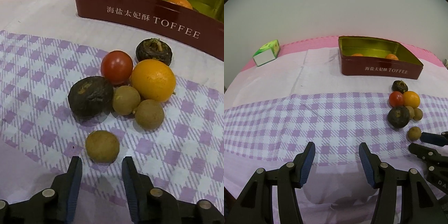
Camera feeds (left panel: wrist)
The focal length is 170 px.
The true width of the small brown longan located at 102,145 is 25 millimeters.
